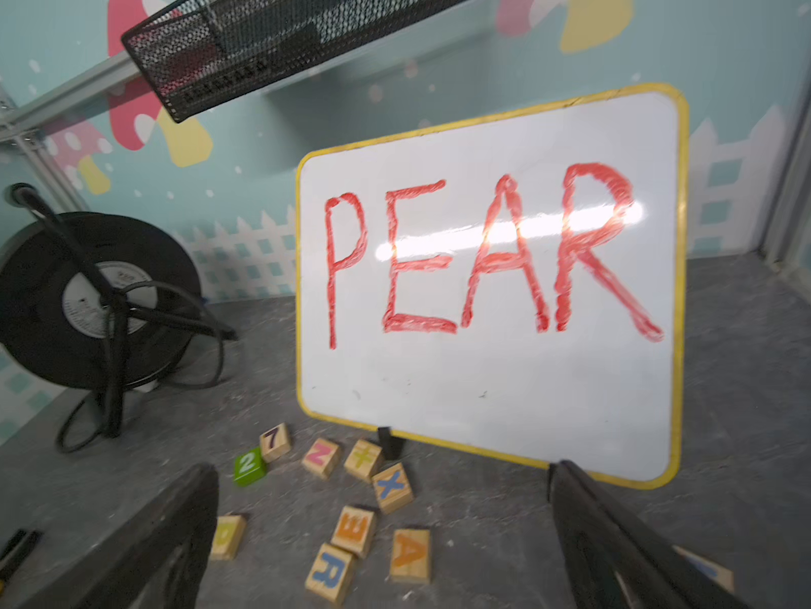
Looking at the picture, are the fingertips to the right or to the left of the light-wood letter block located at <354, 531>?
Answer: right
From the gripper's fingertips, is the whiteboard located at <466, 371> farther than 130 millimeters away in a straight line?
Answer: yep
